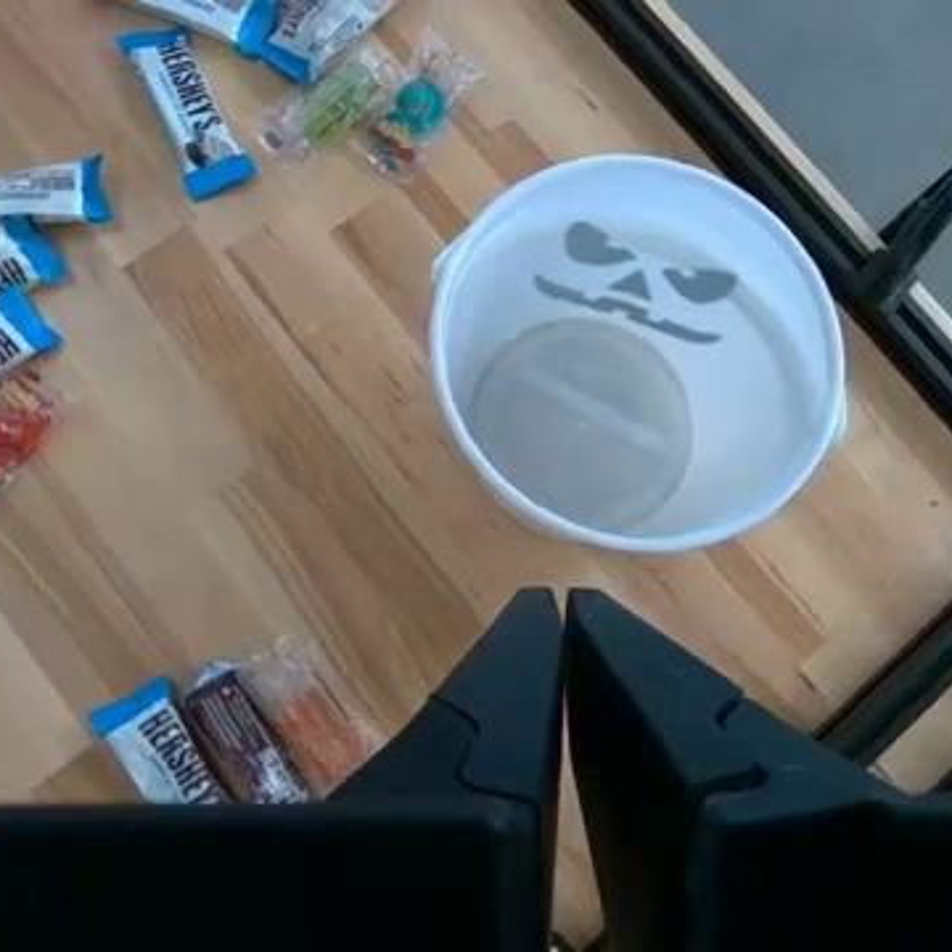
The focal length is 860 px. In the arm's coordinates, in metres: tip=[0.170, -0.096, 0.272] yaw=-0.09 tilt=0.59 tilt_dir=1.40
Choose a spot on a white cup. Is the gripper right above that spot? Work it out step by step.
White cup: pixel (635, 345)
Going straight down, the gripper lands at: (482, 661)
Gap right in the picture ≈ 0.075 m
Gap up in the picture ≈ 0.152 m
Picture right, in the arm's axes = (cos(yaw), sin(yaw)) = (cos(-0.09), sin(-0.09)) = (0.996, -0.090)
Picture up, in the arm's axes = (-sin(yaw), cos(yaw)) = (0.090, 0.996)
Move = gap right * picture right + gap up * picture up = 0.075 * (0.996, -0.090) + 0.152 * (0.090, 0.996) = (0.088, 0.145) m
Goal = tip + move = (0.170, -0.096) + (0.088, 0.145) = (0.258, 0.049) m
Distance to move = sqrt(0.088^2 + 0.145^2) = 0.170 m
Lined up (within 0.02 m)? 0.170 >= 0.02, so no
